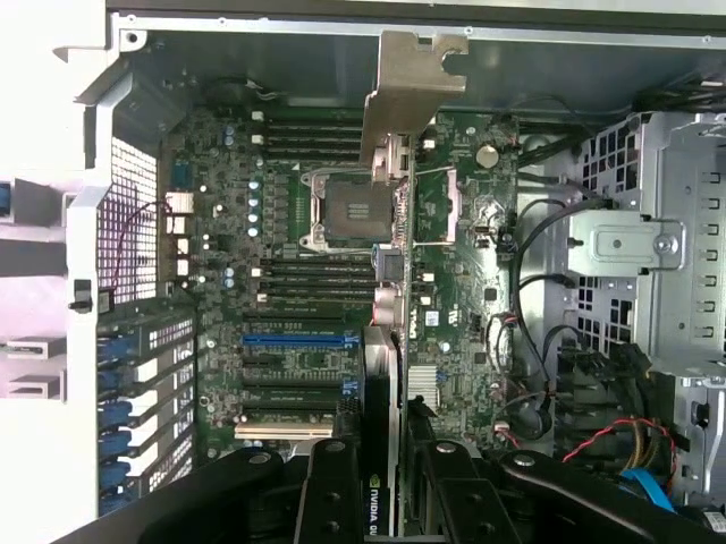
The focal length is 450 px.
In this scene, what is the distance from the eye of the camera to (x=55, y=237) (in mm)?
408

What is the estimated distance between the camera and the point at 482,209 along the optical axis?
0.399m

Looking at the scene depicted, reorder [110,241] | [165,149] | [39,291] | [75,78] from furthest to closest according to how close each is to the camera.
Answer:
[39,291], [165,149], [110,241], [75,78]

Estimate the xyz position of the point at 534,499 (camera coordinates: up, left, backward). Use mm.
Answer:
(-46, -36, -92)

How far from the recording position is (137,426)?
293mm

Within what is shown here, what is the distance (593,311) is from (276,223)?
0.288m

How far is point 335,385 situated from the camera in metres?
0.402

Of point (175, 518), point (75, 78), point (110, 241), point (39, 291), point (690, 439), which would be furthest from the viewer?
point (39, 291)

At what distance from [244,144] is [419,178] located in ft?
0.517

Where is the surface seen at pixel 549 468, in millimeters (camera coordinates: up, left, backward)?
(-41, -40, -96)

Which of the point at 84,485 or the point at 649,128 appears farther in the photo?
the point at 649,128

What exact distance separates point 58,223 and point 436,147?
13.89 inches

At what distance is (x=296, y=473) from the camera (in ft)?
0.331

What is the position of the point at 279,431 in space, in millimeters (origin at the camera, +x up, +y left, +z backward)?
(-136, 73, -393)

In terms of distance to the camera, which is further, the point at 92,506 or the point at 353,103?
the point at 353,103

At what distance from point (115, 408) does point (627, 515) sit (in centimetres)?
28.9

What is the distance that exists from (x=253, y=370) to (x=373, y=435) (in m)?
0.289

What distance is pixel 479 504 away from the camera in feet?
0.262

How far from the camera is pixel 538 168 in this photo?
0.415 m

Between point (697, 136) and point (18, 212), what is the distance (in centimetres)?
53.3

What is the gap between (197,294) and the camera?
39.8cm

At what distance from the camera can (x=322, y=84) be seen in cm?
34.6

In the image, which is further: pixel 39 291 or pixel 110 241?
pixel 39 291
